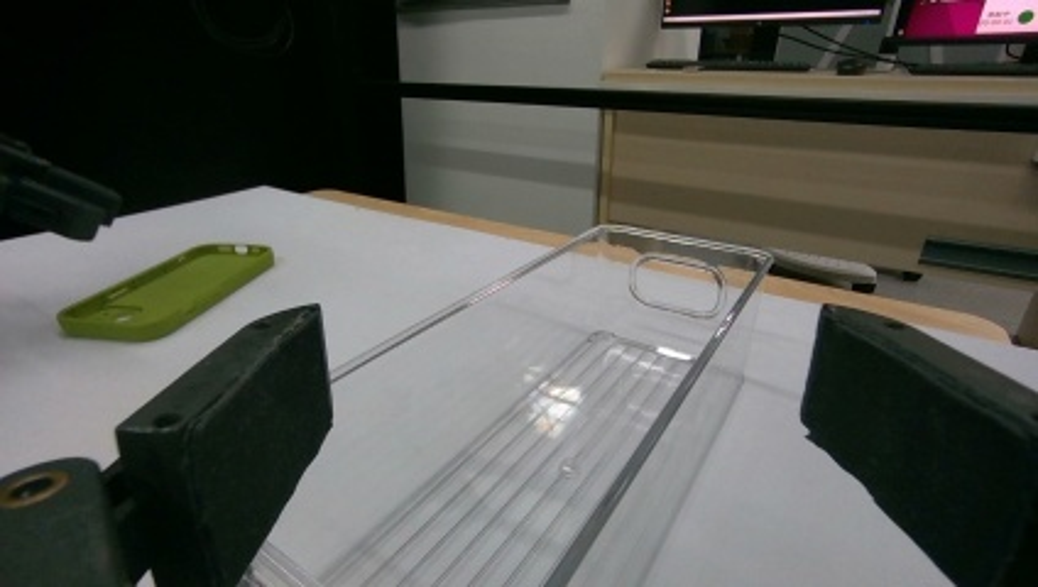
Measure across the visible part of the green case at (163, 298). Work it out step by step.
Physical span ≈ 15.2 cm
Opposite edges: (82, 337), (268, 249)
Span in pixels = √((268 − 82)² + (337 − 249)²) = 206 px
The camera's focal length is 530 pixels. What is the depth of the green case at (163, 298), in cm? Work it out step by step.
Depth = focal length × physical span ÷ span in pixels = 530 × 15.2 ÷ 206 = 39.1 cm
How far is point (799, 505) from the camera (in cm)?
21.5
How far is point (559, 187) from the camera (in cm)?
163.8
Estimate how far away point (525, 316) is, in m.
0.265
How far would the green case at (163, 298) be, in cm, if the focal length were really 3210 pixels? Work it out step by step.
Depth = focal length × physical span ÷ span in pixels = 3210 × 15.2 ÷ 206 = 236.9 cm
